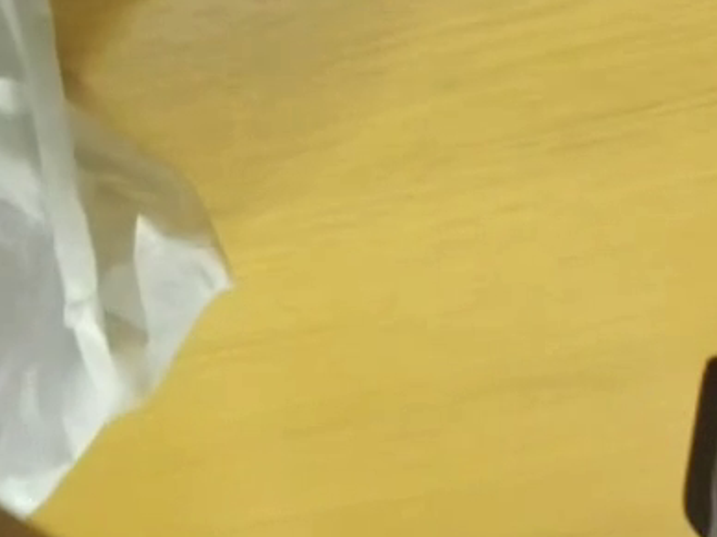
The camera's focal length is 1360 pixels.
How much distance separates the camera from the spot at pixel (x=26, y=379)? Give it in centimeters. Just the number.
23.9

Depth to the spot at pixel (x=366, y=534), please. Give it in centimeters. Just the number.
53.6

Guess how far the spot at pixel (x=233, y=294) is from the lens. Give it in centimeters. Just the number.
38.2

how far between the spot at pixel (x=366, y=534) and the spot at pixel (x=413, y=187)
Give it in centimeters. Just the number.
21.6

